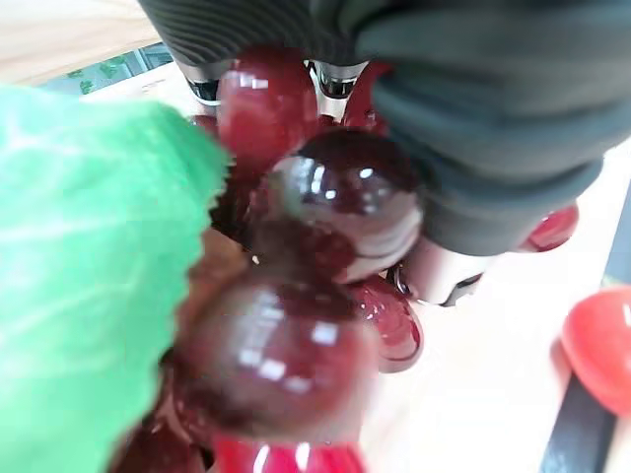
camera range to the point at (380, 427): 3.4 inches
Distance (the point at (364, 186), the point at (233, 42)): 1.8 inches
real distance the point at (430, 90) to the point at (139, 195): 1.9 inches
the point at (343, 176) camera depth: 2.2 inches
